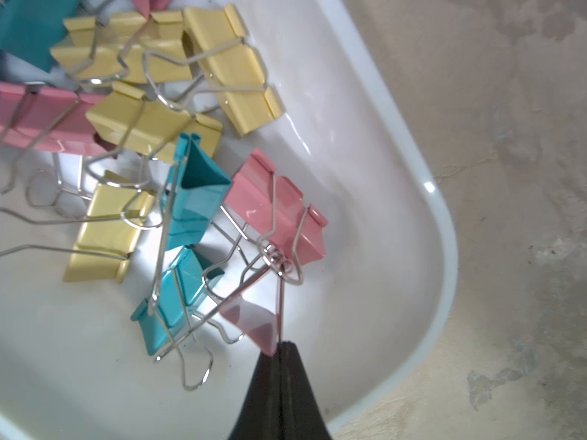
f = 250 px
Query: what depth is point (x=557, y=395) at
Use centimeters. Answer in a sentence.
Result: Point (x=557, y=395) is at a depth of 20.6 cm.
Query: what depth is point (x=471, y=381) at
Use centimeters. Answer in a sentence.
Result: Point (x=471, y=381) is at a depth of 19.2 cm.
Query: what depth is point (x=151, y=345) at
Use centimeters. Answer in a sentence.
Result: Point (x=151, y=345) is at a depth of 13.0 cm.
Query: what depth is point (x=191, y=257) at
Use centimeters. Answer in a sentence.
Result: Point (x=191, y=257) is at a depth of 13.1 cm.
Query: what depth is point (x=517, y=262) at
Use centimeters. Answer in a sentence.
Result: Point (x=517, y=262) is at a depth of 17.6 cm.
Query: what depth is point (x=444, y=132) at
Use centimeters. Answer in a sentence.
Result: Point (x=444, y=132) is at a depth of 15.0 cm.
